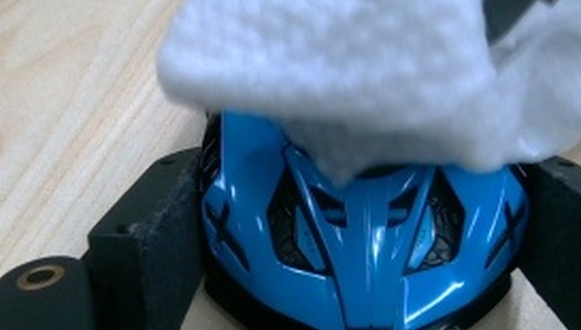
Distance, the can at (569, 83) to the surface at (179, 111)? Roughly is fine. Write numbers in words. No can in this image
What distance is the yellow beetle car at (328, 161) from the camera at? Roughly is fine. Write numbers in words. Yellow beetle car not visible
